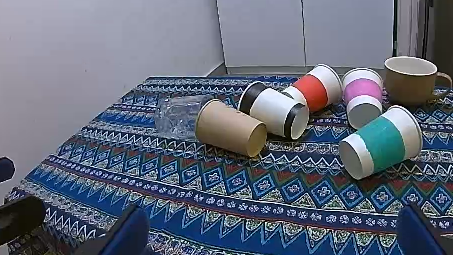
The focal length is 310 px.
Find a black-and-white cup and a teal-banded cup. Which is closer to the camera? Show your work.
Black-and-white cup: at (275, 109), depth ≈ 43.7 cm
Teal-banded cup: at (380, 142), depth ≈ 34.0 cm
Depths: 34.0 < 43.7
Answer: teal-banded cup
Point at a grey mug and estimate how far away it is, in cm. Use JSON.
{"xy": [413, 80], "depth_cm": 47.0}
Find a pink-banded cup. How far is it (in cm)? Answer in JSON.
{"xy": [363, 95], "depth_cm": 44.5}
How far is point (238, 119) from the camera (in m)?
0.416
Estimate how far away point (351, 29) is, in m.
1.557
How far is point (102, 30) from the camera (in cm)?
91.7
